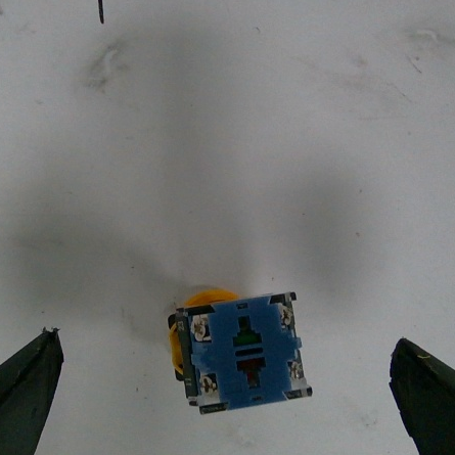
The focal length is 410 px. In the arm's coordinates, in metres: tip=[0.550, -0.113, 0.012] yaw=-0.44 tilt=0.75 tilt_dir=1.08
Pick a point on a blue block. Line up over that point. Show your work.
Blue block: pixel (246, 351)
Spot straight below the gripper: (211, 336)
Offset right in the picture: about 0.011 m
Offset up in the picture: about -0.004 m
Picture right, in the arm's axes = (cos(yaw), sin(yaw)) = (cos(-0.44), sin(-0.44)) = (0.905, -0.426)
Picture up, in the arm's axes = (-sin(yaw), cos(yaw)) = (0.426, 0.905)
Move = offset right * picture right + offset up * picture up = 0.011 * (0.905, -0.426) + (-0.004) * (0.426, 0.905) = (0.008, -0.008) m
New position = tip + move = (0.550, -0.113) + (0.008, -0.008) = (0.558, -0.121) m
Distance to move = sqrt(0.008^2 + (-0.008)^2) = 0.011 m
Lined up before the move (within 0.02 m)? 0.011 < 0.02, so yes
